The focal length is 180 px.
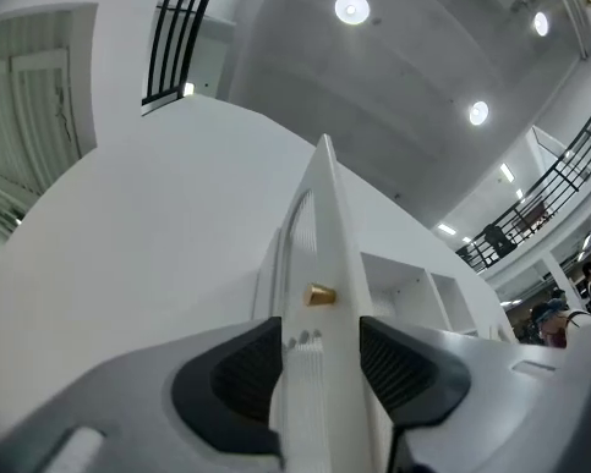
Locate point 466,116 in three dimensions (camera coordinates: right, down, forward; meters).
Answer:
(4.165, -3.041, 2.890)

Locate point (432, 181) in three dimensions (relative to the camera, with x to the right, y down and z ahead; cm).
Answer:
(396.2, -162.3, 436.2)

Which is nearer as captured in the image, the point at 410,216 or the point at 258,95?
the point at 410,216

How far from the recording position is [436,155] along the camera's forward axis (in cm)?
391.3

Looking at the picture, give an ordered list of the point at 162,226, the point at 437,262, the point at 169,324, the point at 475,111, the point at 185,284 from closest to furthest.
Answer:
the point at 169,324, the point at 185,284, the point at 162,226, the point at 437,262, the point at 475,111

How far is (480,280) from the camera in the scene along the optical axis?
156.6cm

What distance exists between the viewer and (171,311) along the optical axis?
0.531m

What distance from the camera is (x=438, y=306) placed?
2.001ft

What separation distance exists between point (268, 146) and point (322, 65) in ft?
11.869

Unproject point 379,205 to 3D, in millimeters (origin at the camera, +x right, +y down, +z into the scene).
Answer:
(777, -285, 1580)

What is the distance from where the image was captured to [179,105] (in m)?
1.429

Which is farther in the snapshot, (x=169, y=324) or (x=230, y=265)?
(x=230, y=265)

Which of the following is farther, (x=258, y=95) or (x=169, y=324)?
(x=258, y=95)

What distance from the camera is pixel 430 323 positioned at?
621 mm

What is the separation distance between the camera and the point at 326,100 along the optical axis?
3.729 m

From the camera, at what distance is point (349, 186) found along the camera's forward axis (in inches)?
61.38

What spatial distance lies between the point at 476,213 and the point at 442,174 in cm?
183.0

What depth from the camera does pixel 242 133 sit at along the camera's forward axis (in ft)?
4.681

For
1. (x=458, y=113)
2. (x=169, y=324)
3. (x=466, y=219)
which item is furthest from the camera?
(x=466, y=219)

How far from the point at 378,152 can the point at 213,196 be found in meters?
4.794

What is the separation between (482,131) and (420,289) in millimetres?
5582

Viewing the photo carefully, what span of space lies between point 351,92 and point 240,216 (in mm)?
4467

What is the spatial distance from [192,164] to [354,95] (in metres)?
4.321
